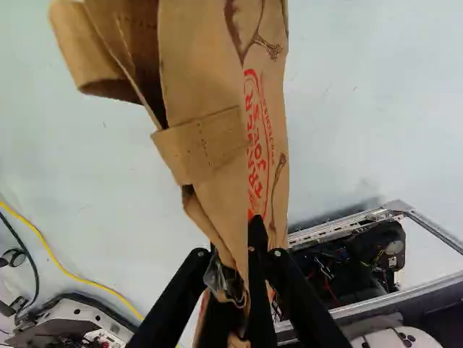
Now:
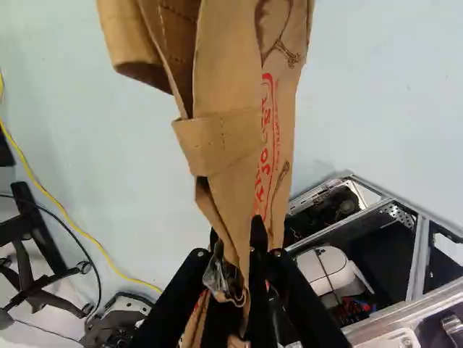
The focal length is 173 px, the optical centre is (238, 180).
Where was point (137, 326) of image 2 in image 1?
[86, 338]
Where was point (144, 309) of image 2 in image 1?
[97, 317]
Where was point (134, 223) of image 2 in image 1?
[95, 213]
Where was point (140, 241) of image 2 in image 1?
[102, 236]
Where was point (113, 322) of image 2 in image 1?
[53, 329]
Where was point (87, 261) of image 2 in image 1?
[20, 249]
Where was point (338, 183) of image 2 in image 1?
[386, 215]
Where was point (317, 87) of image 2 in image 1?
[402, 85]
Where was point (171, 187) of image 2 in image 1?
[162, 175]
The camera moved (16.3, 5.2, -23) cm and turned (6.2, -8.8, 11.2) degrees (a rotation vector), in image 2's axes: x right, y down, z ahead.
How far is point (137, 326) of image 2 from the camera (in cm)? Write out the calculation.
In image 1: (86, 338)
Lens distortion: too large to triangulate
Depth by eye ≈ 94.5 cm
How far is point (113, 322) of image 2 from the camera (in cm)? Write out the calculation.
In image 1: (53, 329)
Lens distortion: too large to triangulate
Depth by eye ≈ 93.6 cm
